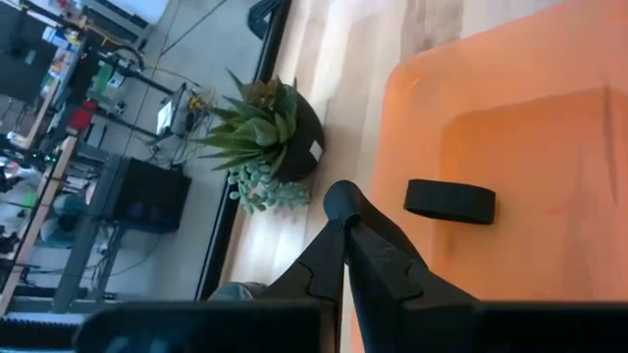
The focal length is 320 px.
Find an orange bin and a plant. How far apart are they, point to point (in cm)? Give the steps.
Orange bin: at (504, 121), depth ≈ 21.3 cm
Plant: at (262, 192), depth ≈ 29.6 cm
Gap in the image plane ≈ 18.5 cm
Depth gap = 29.6 - 21.3 = 8.3 cm
Distance = √(gap in the image plane² + depth gap²) = √(18.5² + 8.3²) = 20.3 cm
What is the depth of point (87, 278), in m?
2.571
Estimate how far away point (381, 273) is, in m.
0.069
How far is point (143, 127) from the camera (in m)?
3.511
